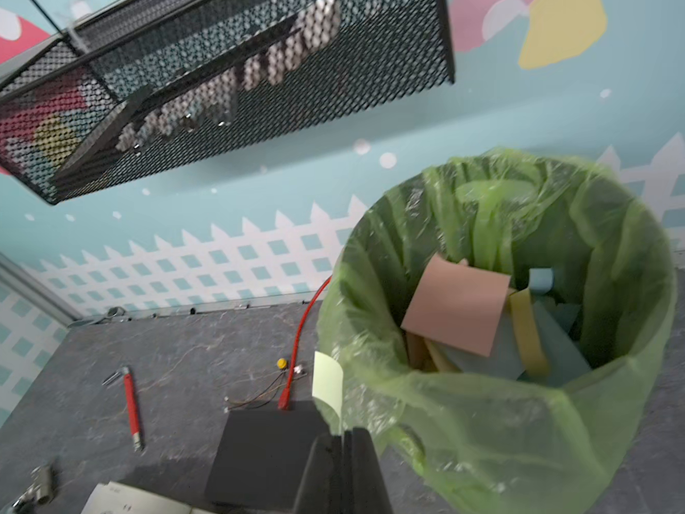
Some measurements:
Question: Depth of the point at (479,5) from the viewer (centimeters)? Tell me briefly.
Answer: Maybe 32.0 cm.

Question: Depth of the point at (682,281) from the viewer (centimeters)? Tell me briefly.
Answer: Maybe 42.2 cm.

Question: Depth of the point at (317,204) from the viewer (centimeters)? Tell me briefly.
Answer: Maybe 50.5 cm.

Question: Depth of the point at (268,432) from the viewer (centimeters)? Tell me briefly.
Answer: Maybe 43.7 cm.

Question: Depth of the point at (355,181) from the viewer (centimeters)? Tell me briefly.
Answer: Maybe 47.0 cm.

Question: Depth of the point at (335,246) from the viewer (centimeters)? Tell me briefly.
Answer: Maybe 55.7 cm.

Question: What's the 3D distance the point at (232,235) to the point at (335,246) (centimeters)? Tell me briefly.
Answer: Close to 17.3 cm.

